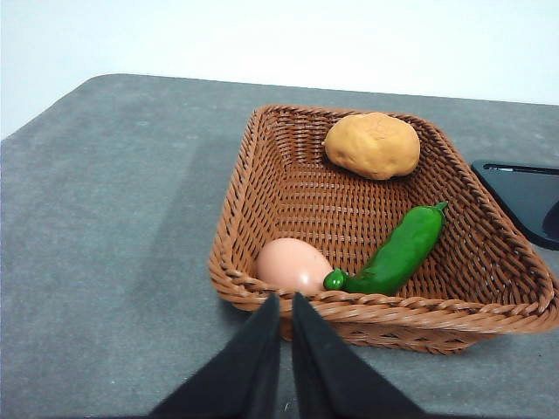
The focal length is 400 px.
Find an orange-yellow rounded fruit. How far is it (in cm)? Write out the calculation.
Pixel: (374, 144)
Edge pixels: (332, 126), (417, 164)
Span in pixels = √((417 − 332)² + (164 − 126)²) = 93 px
Actual span ≈ 9.0 cm
Depth = focal length × actual span / span in pixels = 400 × 9.0 / 93 = 38.7 cm
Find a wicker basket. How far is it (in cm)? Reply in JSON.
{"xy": [261, 191], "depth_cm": 32.4}
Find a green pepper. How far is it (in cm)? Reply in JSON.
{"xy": [398, 251], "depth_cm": 27.5}
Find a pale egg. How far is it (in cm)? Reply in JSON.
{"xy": [293, 265], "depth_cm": 24.0}
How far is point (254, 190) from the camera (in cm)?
30.6
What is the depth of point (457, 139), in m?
0.56
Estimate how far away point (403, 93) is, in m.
0.73
